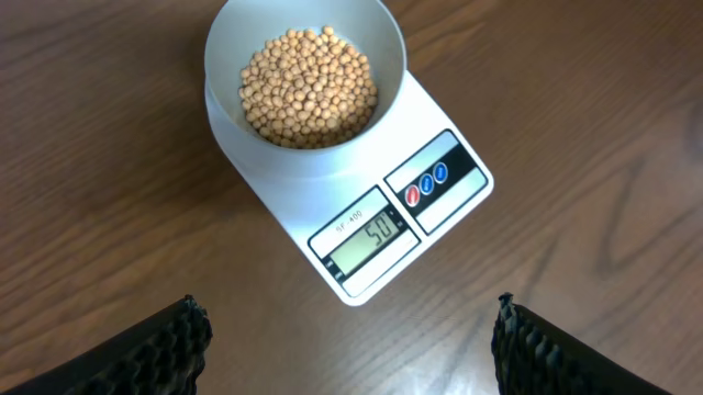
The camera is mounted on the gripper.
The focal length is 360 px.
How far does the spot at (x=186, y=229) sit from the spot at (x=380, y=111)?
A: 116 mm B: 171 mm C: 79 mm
B
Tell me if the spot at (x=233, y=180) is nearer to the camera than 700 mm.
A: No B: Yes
B
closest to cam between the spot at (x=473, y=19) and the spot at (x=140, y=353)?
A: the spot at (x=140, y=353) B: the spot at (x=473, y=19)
A
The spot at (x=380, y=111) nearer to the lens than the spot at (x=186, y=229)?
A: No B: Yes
B
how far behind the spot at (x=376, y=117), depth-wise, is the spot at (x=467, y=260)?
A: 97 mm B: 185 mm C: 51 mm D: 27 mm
C
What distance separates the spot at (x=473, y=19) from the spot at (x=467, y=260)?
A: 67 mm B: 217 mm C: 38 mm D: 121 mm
B
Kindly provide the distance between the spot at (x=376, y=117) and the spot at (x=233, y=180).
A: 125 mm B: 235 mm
A
